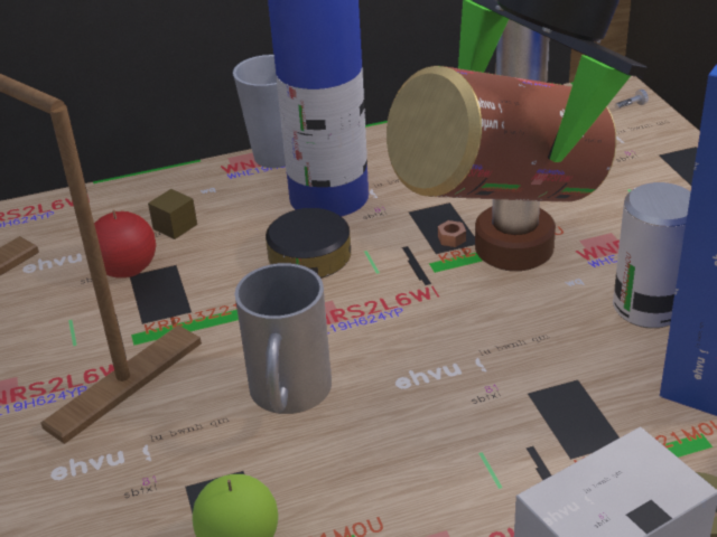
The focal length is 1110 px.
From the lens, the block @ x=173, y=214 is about 115.6 cm away.
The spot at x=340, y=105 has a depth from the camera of 111.3 cm.
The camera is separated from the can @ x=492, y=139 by 54.7 cm.
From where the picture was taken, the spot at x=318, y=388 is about 95.4 cm away.
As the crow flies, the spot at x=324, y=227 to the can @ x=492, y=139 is 57.7 cm.
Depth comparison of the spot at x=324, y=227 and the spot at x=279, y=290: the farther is the spot at x=324, y=227.
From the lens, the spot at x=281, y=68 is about 110.1 cm away.
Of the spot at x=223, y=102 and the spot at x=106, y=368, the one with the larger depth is the spot at x=223, y=102.
